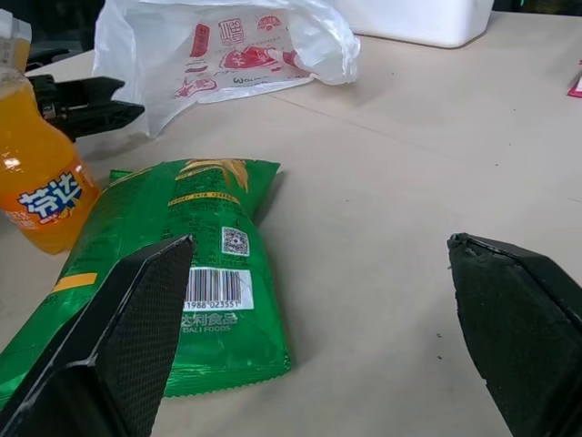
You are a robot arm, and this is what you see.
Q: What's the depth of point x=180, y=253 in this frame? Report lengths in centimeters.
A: Around 9.1 cm.
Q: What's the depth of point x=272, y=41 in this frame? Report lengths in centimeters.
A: Around 37.6 cm.
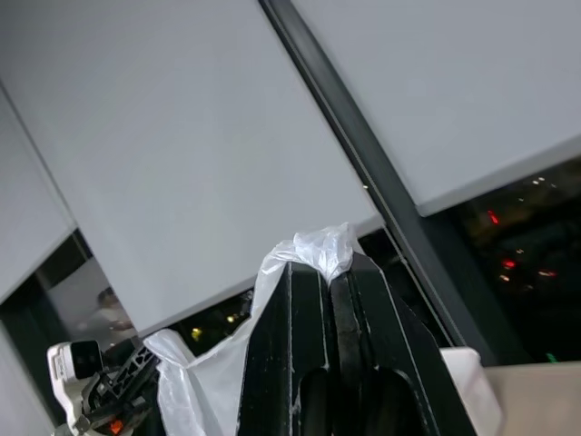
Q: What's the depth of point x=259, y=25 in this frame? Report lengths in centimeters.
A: Around 75.9 cm.
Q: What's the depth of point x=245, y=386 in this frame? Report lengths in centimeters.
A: Around 6.1 cm.
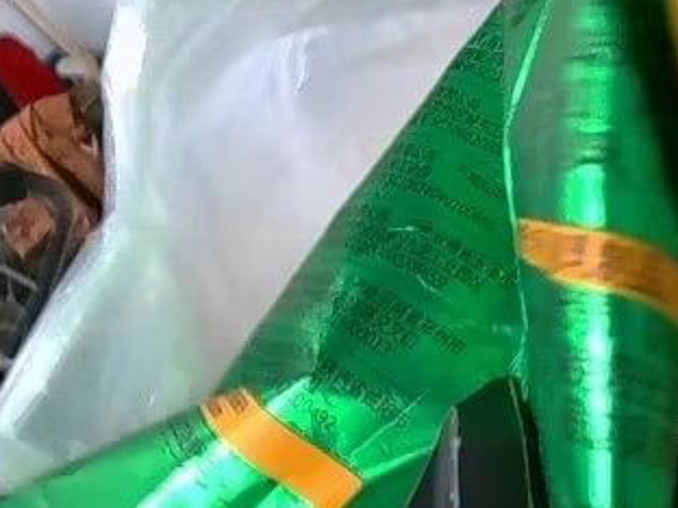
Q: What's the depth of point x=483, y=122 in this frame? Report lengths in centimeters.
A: Around 10.5 cm.
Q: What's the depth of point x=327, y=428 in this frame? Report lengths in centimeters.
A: Around 10.8 cm.
